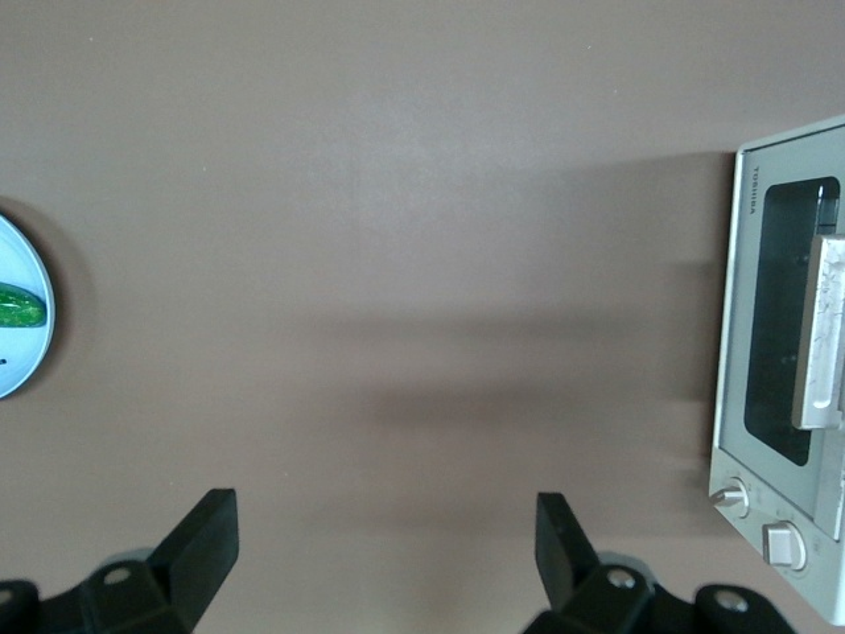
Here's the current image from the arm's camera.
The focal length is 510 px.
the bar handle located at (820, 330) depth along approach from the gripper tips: 19.0 cm
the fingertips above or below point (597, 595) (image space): Above
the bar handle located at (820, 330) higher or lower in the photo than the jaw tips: Higher
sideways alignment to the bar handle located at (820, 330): Right 27.3 cm
